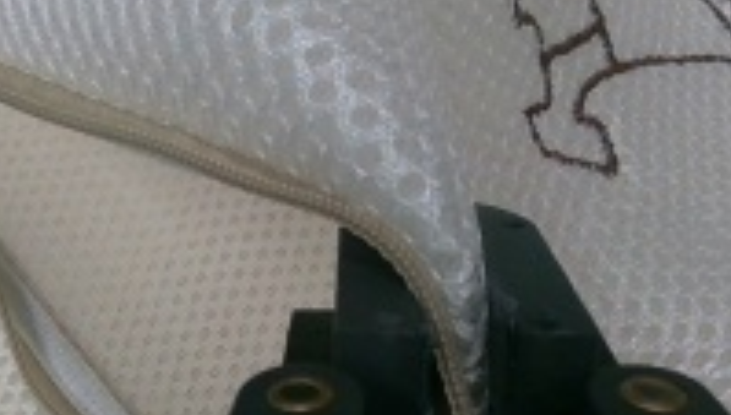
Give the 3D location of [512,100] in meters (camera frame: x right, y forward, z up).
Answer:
(0.034, 0.187, 0.025)

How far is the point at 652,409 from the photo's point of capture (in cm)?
7.1

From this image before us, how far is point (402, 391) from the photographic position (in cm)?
8.1

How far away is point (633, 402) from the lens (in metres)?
0.07

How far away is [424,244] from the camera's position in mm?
91

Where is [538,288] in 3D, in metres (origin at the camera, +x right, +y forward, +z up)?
(0.019, 0.088, -0.009)

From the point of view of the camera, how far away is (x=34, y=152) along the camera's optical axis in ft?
0.61

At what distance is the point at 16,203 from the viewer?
186mm

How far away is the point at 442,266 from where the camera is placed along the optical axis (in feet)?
0.29

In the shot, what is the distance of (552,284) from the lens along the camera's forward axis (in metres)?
0.09

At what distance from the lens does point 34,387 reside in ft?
0.56
